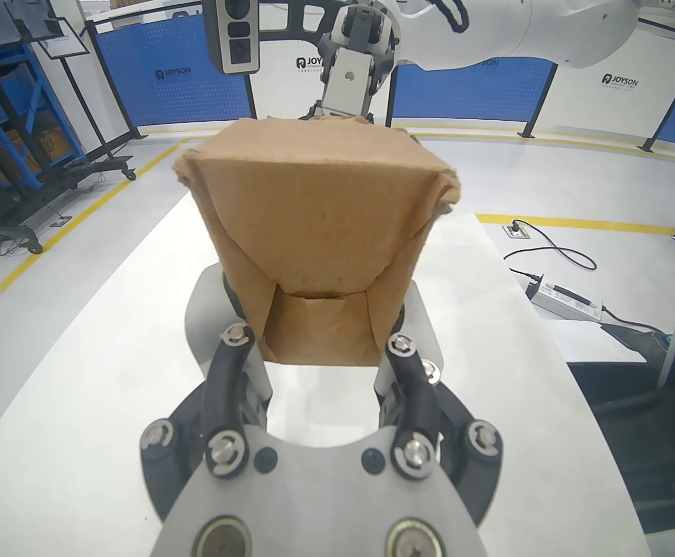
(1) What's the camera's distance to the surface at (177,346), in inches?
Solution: roughly 11.2 inches
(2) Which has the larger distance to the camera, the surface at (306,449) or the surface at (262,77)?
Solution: the surface at (262,77)
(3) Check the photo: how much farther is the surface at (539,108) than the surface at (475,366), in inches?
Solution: roughly 81.9 inches
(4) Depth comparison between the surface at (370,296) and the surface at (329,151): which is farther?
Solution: the surface at (370,296)
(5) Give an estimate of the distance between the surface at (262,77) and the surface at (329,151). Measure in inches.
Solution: roughly 124.9 inches
